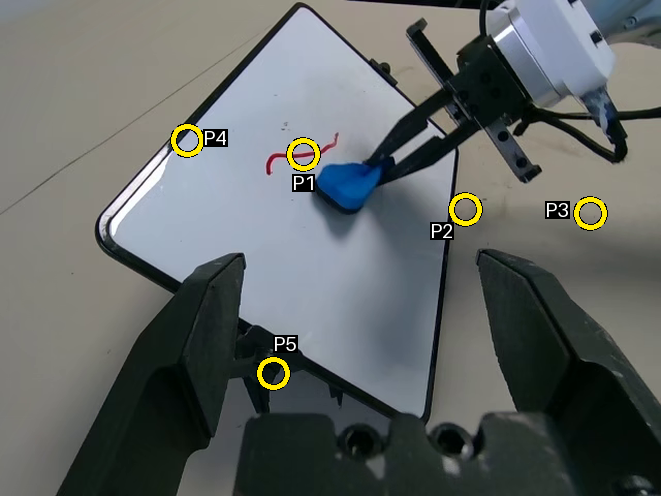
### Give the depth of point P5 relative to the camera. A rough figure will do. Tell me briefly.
Somewhere near 9 centimeters.

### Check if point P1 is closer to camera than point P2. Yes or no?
Yes.

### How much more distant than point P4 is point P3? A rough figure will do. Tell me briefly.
Depth difference is 8 centimeters.

